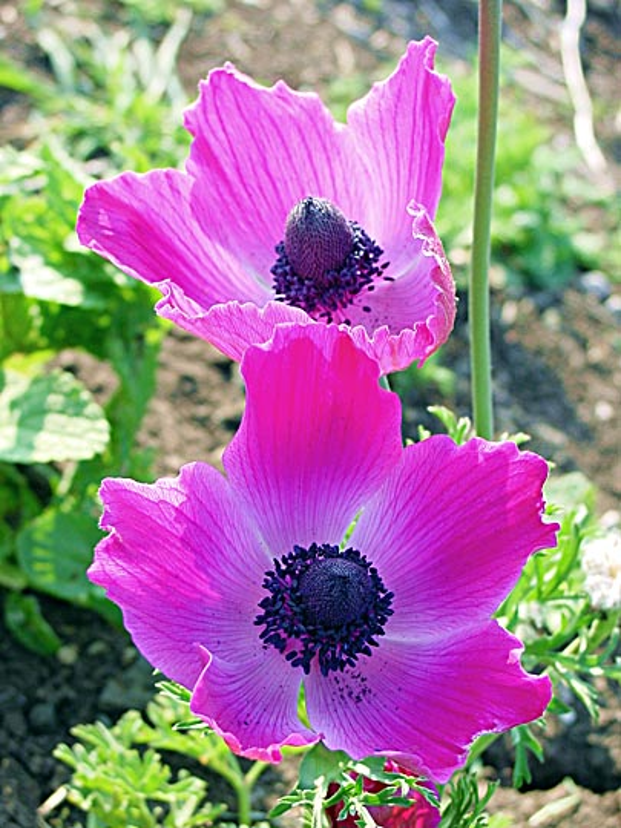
> I'm curious how wide the pink anemone flower @ <333, 569> is.
Looks like 7.9 centimetres.
> For a two-finger grasp, how wide is the purple anemone stigma @ <324, 607>?
Close to 2.3 centimetres.
